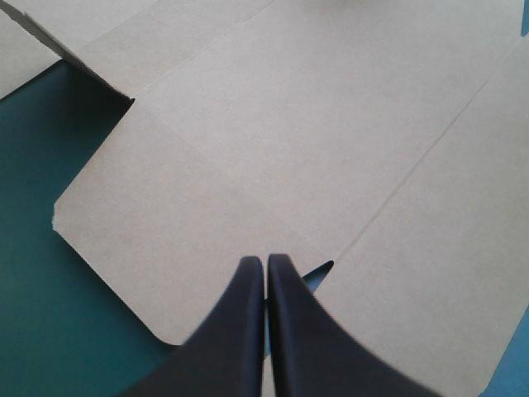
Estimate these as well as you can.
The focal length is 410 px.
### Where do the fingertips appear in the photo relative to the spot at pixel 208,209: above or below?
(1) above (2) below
(2)

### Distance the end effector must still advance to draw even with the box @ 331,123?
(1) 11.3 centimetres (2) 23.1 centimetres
(2)

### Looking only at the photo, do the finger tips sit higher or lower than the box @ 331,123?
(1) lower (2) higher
(1)

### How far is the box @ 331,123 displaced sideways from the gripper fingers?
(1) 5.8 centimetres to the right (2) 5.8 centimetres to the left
(1)

